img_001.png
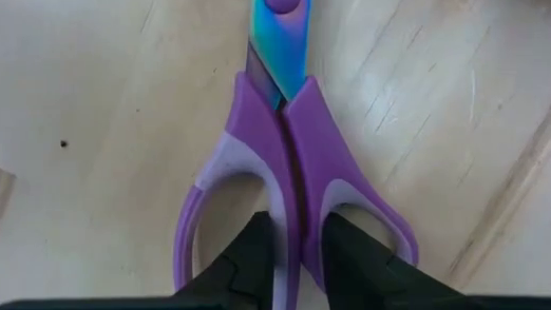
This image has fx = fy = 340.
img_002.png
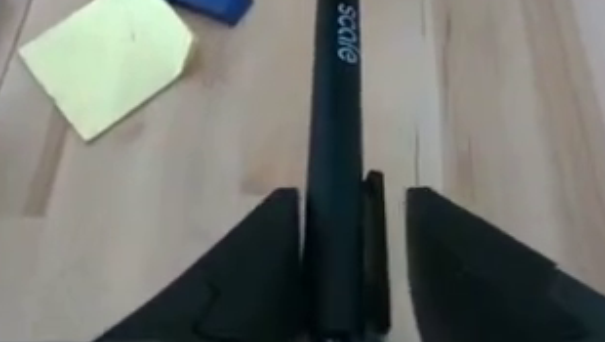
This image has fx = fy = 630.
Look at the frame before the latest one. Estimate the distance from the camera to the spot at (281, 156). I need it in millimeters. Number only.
92

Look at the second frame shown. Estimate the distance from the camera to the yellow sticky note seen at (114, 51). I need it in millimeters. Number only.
321

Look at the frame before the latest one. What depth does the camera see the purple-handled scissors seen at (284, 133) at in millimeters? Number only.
93

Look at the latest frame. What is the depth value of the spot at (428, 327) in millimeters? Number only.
95

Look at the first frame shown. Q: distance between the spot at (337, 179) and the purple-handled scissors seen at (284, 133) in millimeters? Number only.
19

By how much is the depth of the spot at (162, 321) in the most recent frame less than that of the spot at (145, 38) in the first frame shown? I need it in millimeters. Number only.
26

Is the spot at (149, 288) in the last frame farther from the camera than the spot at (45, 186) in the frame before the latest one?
Yep

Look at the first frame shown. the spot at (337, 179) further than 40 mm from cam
Yep

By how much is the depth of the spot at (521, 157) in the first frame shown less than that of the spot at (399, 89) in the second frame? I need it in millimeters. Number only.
204

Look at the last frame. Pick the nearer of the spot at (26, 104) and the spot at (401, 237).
spot at (401, 237)

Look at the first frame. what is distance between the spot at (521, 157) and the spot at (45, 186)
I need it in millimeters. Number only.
137

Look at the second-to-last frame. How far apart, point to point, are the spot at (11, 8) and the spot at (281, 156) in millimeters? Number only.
81

